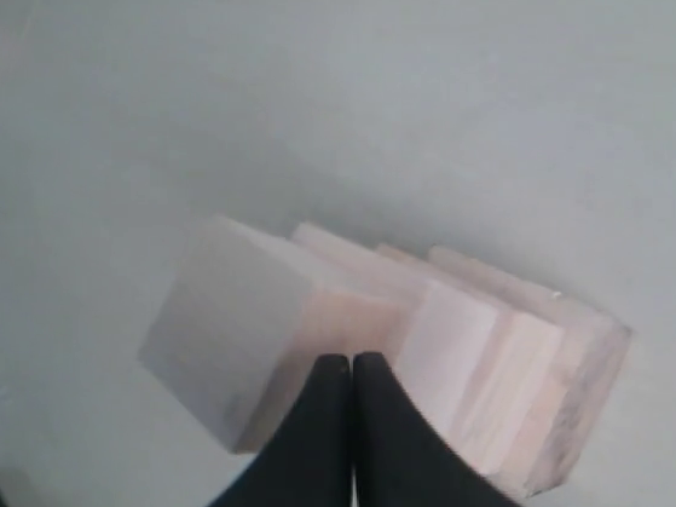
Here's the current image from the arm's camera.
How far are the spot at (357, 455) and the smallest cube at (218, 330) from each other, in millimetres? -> ~46 millimetres
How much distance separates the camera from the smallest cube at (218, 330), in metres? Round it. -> ~0.13 metres
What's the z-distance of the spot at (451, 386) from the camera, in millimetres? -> ~182 millimetres
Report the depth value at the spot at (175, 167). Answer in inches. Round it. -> ~20 inches
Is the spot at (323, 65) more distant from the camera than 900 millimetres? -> no
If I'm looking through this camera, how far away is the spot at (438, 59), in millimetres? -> ~391 millimetres
